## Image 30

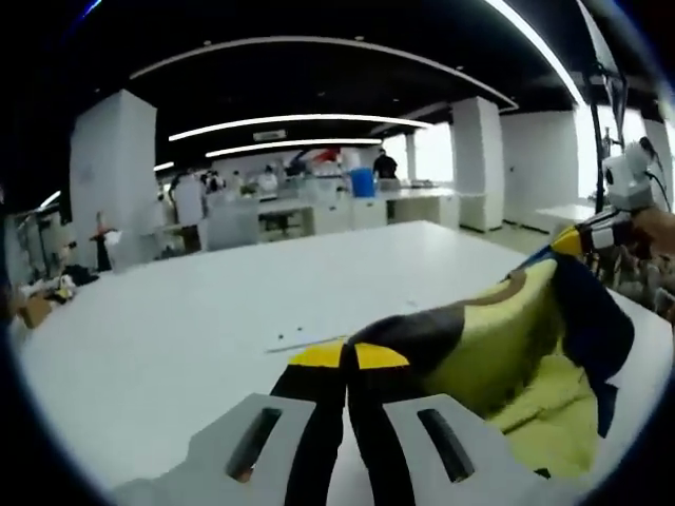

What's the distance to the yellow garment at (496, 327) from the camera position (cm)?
Roughly 13.2 cm.
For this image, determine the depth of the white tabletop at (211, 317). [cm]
Roughly 35.9 cm.
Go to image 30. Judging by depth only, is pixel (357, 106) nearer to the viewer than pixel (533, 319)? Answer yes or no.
No.
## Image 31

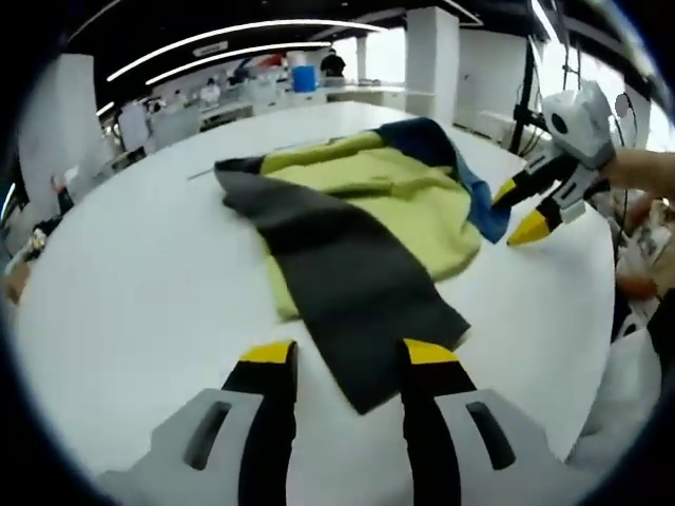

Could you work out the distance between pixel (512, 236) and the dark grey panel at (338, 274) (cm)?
Roughly 18.0 cm.
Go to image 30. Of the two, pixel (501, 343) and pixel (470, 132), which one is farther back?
Pixel (470, 132).
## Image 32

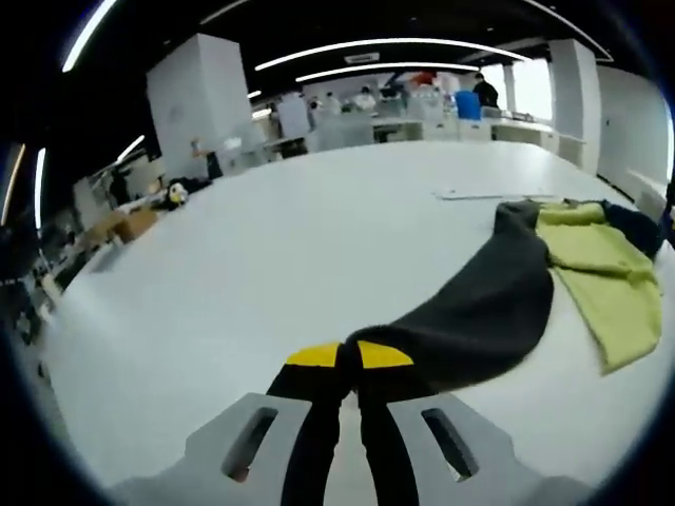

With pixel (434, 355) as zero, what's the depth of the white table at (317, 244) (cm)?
Roughly 18.6 cm.
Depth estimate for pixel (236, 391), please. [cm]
Roughly 14.2 cm.
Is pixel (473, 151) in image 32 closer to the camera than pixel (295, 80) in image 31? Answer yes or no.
Yes.
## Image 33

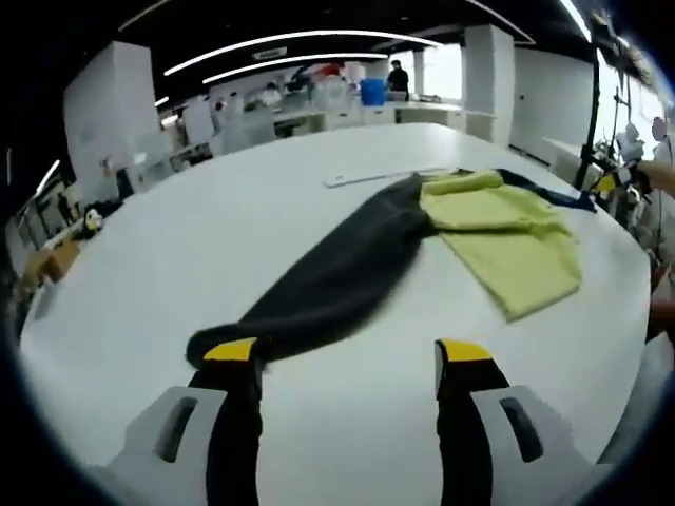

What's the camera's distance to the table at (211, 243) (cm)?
Roughly 29.9 cm.
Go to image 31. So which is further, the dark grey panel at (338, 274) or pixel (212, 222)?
Pixel (212, 222).
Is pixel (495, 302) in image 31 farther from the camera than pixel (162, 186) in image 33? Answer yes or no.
No.
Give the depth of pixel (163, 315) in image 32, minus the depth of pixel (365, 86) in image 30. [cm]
-306.5 cm.
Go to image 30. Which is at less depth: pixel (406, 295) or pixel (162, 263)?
Pixel (406, 295).
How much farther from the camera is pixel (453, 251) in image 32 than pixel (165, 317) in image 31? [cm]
11.7 cm.
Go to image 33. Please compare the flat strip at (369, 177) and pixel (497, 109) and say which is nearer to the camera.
The flat strip at (369, 177).
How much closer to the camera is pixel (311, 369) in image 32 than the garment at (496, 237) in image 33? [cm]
17.2 cm.
